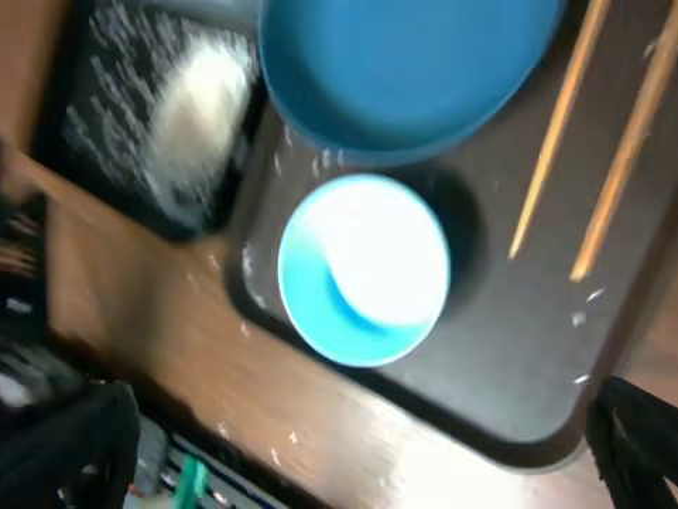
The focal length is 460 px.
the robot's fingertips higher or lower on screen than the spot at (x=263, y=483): higher
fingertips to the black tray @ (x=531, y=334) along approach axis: 6.8 inches
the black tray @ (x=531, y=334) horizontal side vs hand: right
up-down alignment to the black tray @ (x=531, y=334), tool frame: down 3.8 inches
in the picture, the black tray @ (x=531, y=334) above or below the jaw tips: above
